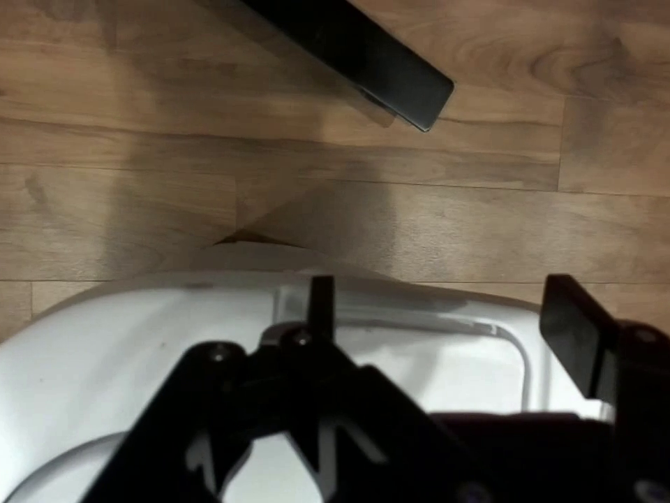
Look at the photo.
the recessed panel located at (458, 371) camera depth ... 17.8 centimeters
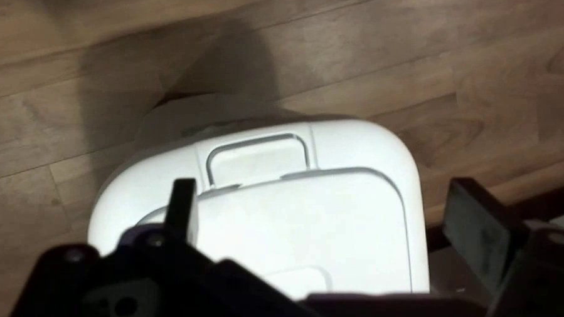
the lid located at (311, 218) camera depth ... 40.6 centimeters
